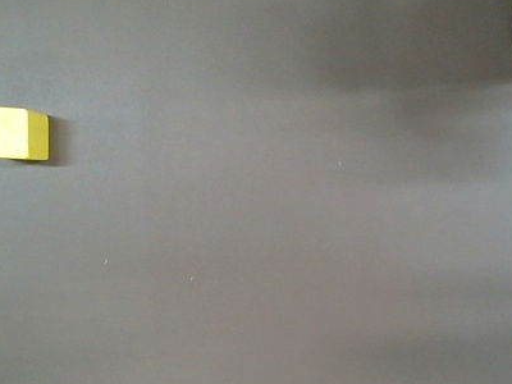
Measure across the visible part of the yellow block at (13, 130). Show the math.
Actual size ≈ 4.8 cm
Edges: (13, 108), (13, 158)
Size in the image = 158 − 108 = 50 px
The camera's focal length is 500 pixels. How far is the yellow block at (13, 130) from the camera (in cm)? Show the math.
Depth = focal length × actual size / size in the image = 500 × 4.8 / 50 = 48.0 cm
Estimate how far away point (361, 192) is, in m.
0.54
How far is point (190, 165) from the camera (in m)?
0.54
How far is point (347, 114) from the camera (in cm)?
52.7
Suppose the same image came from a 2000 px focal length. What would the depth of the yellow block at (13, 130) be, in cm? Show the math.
Depth = focal length × actual size / size in the image = 2000 × 4.8 / 50 = 192.0 cm
